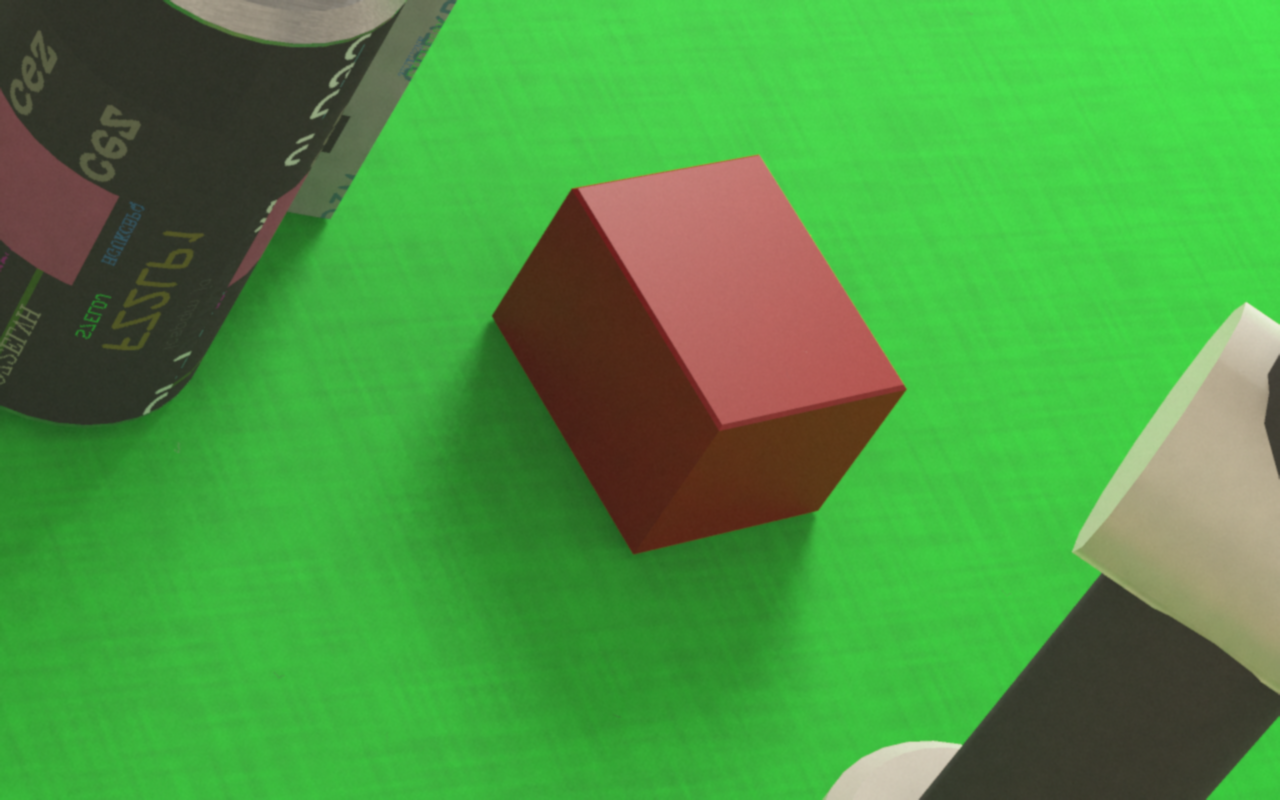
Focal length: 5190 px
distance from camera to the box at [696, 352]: 1016 mm
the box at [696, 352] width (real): 64 mm
